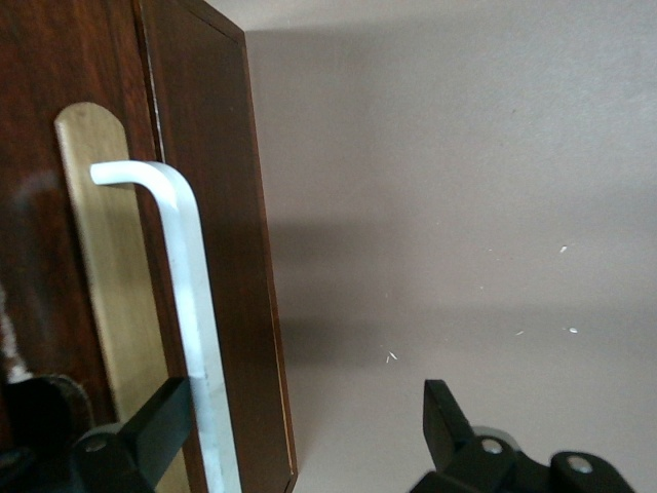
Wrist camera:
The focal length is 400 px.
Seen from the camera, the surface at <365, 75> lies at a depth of 25.8 cm.
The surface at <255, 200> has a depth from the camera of 27.5 cm.
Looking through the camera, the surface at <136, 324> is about 15.1 cm away.
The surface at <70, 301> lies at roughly 12.6 cm from the camera.
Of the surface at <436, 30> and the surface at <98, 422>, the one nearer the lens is the surface at <98, 422>.
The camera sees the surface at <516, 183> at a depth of 25.0 cm.
